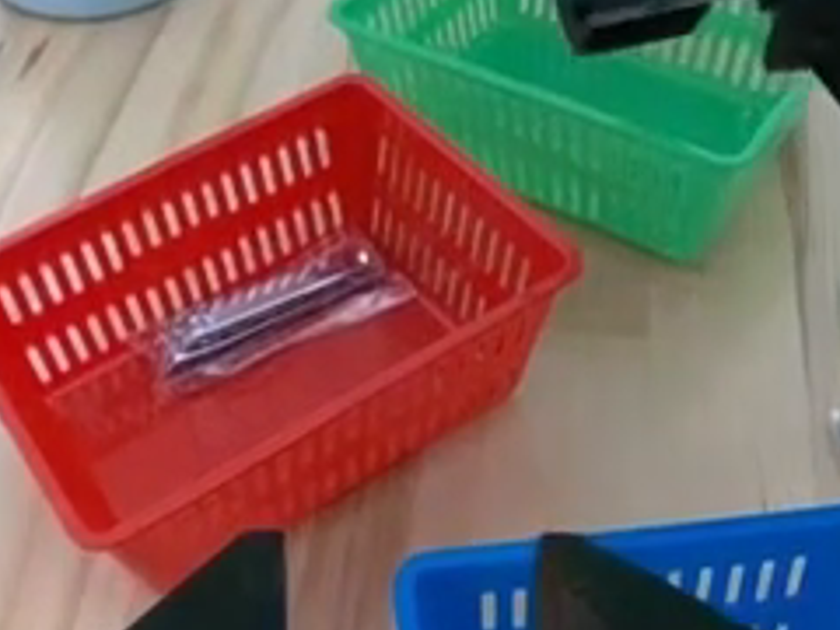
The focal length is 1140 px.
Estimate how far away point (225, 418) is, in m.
0.349
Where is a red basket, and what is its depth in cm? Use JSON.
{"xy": [176, 232], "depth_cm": 35.4}
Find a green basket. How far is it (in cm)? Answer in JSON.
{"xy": [628, 138], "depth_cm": 34.8}
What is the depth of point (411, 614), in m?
0.242
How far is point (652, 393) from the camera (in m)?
0.342
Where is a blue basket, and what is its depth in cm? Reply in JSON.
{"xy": [813, 575], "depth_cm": 25.6}
